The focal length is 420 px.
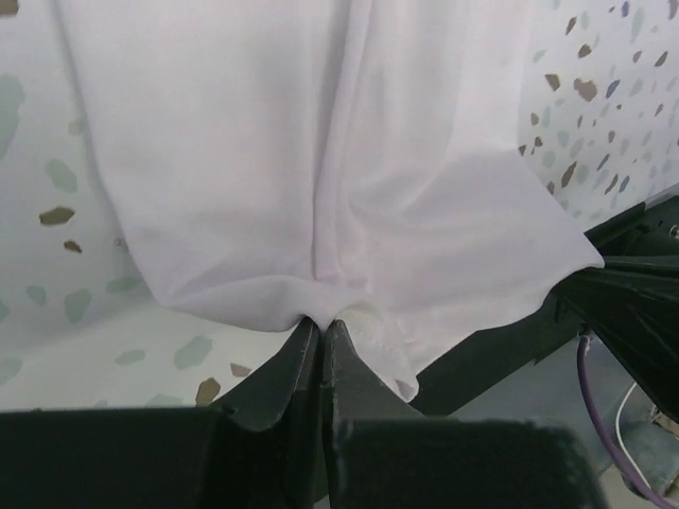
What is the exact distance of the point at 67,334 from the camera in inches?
6.29

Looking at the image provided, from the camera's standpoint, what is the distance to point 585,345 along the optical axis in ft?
1.43

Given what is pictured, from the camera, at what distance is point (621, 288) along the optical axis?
0.17m

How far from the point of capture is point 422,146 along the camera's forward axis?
0.21 metres

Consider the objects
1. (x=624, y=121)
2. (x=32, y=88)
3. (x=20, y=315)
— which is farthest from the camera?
(x=624, y=121)

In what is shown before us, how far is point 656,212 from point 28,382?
19.85 inches

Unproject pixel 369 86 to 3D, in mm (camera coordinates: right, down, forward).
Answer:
(11, -77, 186)

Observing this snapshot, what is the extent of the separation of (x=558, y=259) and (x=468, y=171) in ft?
0.22

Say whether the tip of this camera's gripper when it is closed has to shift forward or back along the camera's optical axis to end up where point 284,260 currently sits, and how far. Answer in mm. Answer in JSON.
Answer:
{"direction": "forward", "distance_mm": 45}

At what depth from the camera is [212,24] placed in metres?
0.14

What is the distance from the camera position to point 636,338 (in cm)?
18.1

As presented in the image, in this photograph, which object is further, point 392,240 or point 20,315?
point 392,240

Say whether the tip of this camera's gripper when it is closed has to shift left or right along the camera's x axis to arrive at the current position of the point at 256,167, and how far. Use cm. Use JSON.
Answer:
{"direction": "left", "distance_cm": 3.0}

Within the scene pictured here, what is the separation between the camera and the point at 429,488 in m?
0.03

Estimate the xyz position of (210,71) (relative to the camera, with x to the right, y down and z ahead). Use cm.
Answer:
(-5.0, -6.8, 15.0)

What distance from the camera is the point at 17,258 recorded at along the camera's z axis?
0.462ft

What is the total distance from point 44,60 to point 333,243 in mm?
126

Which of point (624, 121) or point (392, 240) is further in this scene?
point (624, 121)

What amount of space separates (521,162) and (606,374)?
421 millimetres

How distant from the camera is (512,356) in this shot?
359mm

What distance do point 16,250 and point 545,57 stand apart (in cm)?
27.8

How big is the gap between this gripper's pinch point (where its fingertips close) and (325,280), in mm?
58

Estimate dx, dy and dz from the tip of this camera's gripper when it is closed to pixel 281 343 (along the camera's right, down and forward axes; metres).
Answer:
(-0.026, 0.021, 0.073)

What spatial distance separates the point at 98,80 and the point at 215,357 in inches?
5.05

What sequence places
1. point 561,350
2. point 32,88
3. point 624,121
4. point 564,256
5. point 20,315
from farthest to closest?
1. point 561,350
2. point 624,121
3. point 564,256
4. point 20,315
5. point 32,88

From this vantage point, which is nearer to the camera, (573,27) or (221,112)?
(221,112)

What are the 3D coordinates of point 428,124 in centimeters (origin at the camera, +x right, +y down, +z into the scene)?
(4.1, -6.7, 20.8)
